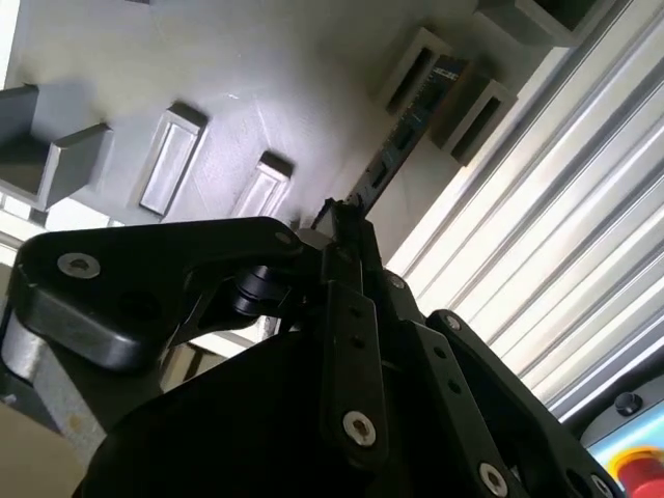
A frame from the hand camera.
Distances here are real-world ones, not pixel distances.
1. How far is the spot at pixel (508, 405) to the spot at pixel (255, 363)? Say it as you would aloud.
two inches
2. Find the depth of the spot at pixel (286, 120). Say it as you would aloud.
eight inches
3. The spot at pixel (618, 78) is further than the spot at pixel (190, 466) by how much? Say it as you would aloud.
five inches
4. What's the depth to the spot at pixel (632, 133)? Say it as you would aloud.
eight inches
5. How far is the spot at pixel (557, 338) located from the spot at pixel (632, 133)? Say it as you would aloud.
five inches
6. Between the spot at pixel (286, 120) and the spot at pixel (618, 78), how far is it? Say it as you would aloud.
six inches
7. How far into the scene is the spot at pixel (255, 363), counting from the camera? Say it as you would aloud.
three inches
